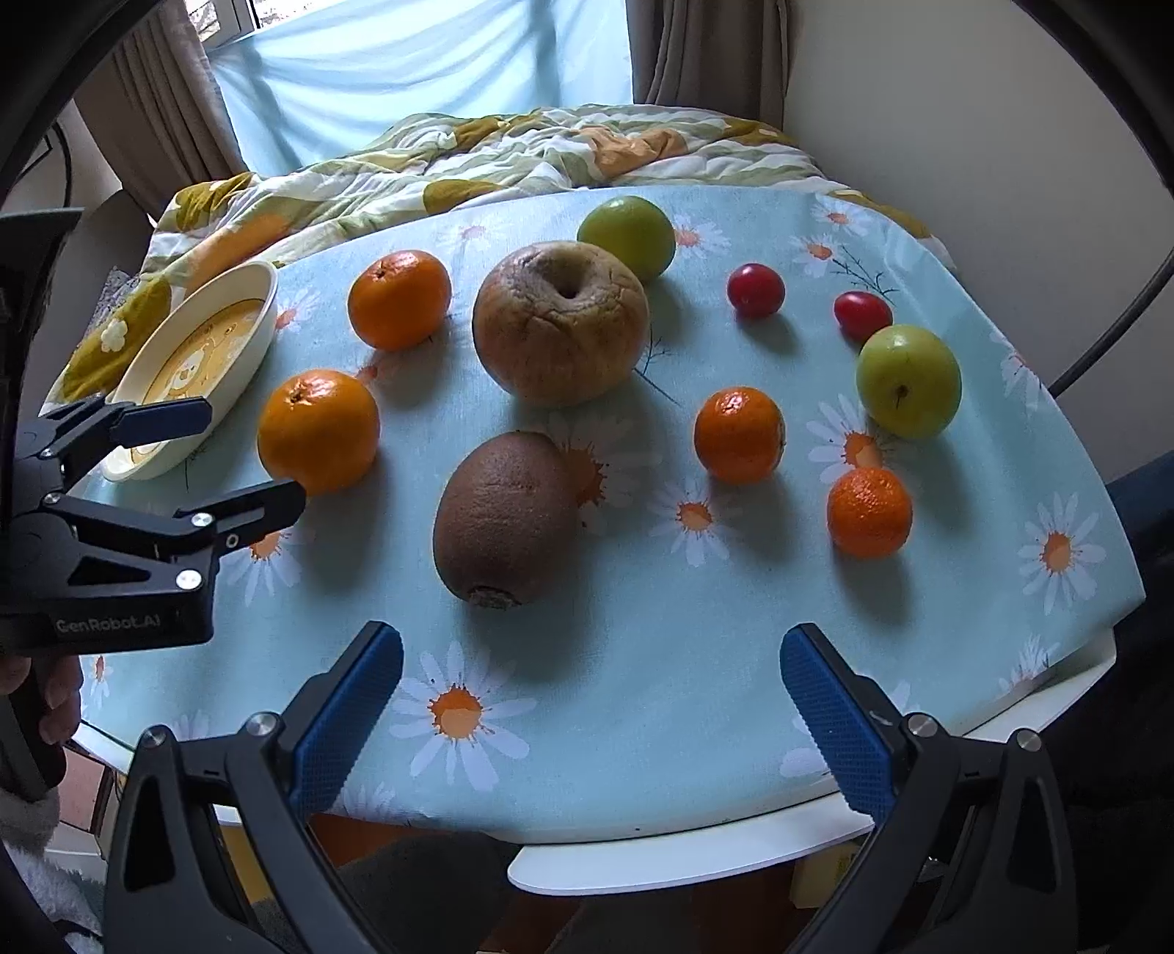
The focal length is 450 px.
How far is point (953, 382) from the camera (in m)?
0.144
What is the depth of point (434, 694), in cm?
14.8
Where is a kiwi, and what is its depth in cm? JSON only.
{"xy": [507, 518], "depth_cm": 13.9}
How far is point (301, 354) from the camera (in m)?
0.236
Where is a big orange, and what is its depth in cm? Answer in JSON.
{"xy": [320, 430], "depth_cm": 15.4}
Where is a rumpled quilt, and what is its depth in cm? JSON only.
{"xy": [514, 162], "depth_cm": 69.8}
